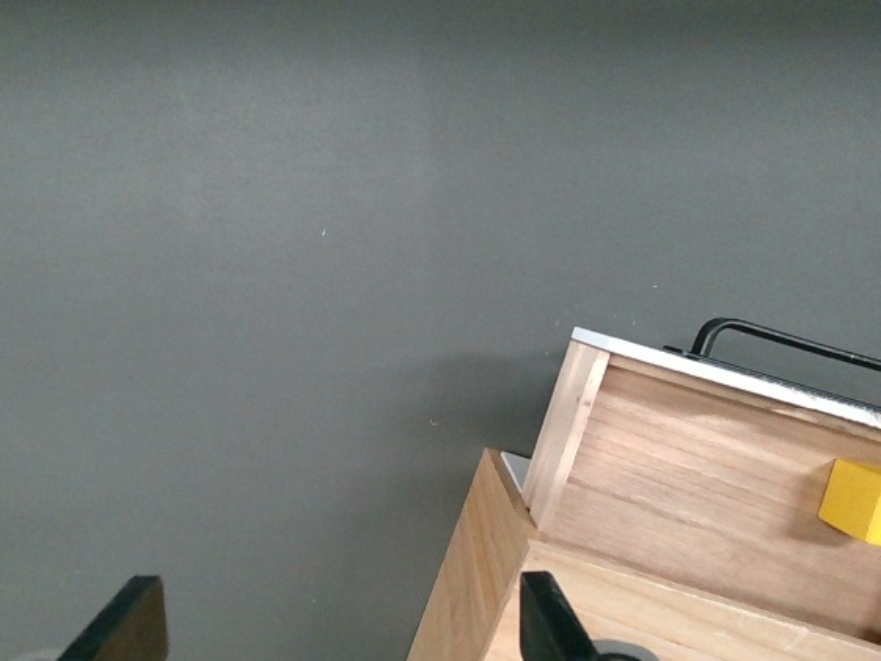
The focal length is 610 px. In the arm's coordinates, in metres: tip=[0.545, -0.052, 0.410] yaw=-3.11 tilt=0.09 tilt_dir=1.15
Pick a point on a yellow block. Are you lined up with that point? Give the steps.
Yellow block: at (851, 506)
Where the gripper would land: (390, 372)
Offset right in the image ≈ 0.333 m
Offset up in the image ≈ -0.079 m
Image right, in the arm's axes = (cos(yaw), sin(yaw)) = (cos(-3.11), sin(-3.11)) = (-1.000, -0.032)
Image up, in the arm's axes = (-sin(yaw), cos(yaw)) = (0.032, -1.000)
Move = offset right * image right + offset up * image up = 0.333 * (-1.000, -0.032) + (-0.079) * (0.032, -1.000) = (-0.336, 0.068) m
Goal = tip + move = (0.545, -0.052) + (-0.336, 0.068) = (0.209, 0.016) m
Length of the move = sqrt((-0.336)^2 + 0.068^2) = 0.343 m
Lined up (within 0.02 m)? 0.343 >= 0.02, so no
